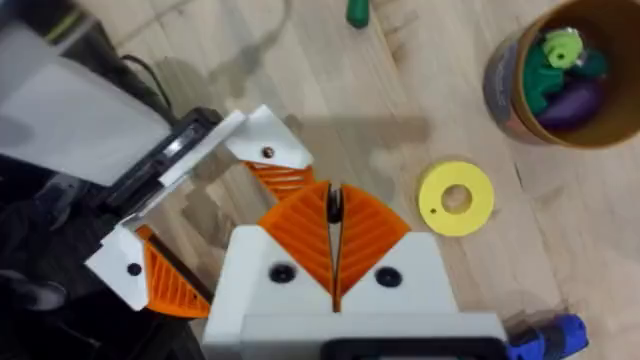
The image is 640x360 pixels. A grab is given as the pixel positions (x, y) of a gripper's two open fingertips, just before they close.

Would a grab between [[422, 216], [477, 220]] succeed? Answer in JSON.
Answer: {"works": false, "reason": "too_narrow"}

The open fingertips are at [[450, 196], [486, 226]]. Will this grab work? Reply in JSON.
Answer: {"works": true}

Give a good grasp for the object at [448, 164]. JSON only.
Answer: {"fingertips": [[427, 234], [451, 196]]}

